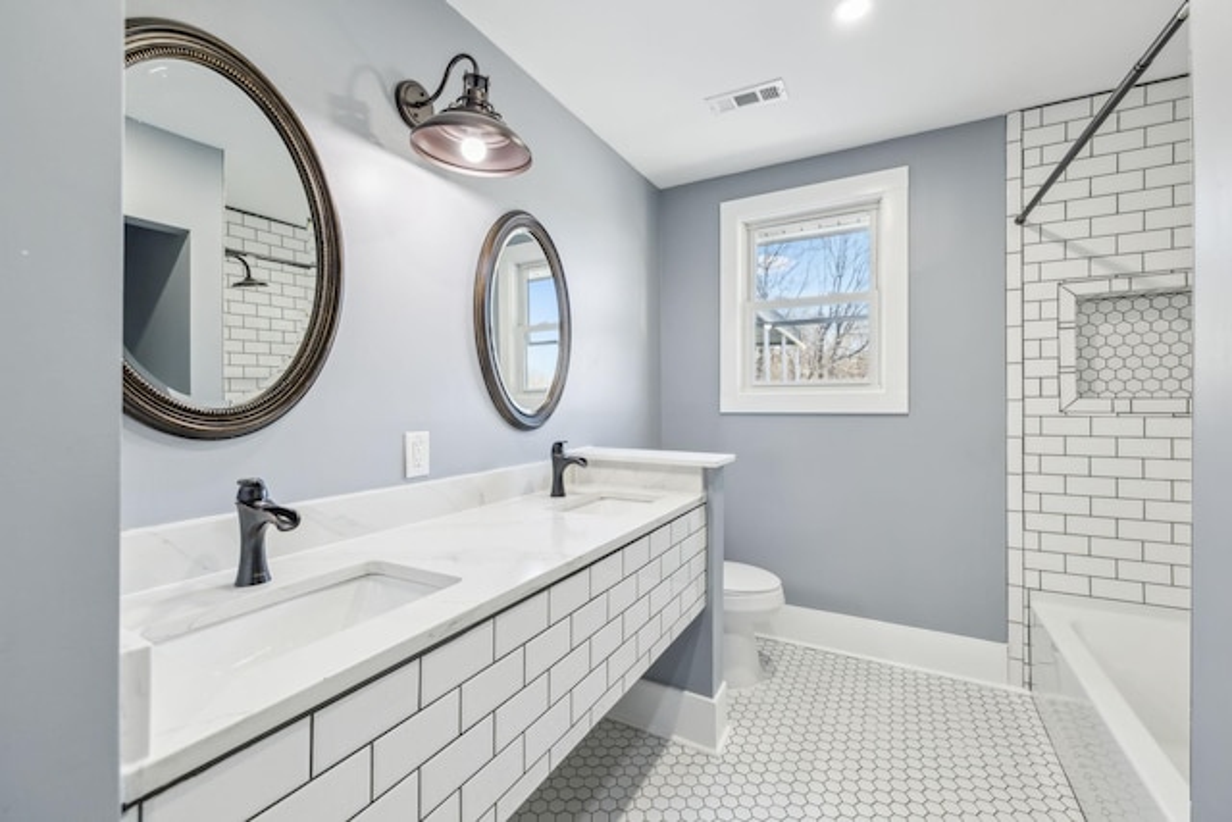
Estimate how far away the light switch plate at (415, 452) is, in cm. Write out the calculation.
Opposite edges: (415, 431), (416, 478)
Real size ≈ 13.5 cm
Apparent size = sqrt((416 - 415)^2 + (478 - 431)^2) = 47 px
Focal length ≈ 530 px
Distance = focal length * real size / apparent size = 530 * 13.5 / 47 = 152.2 cm
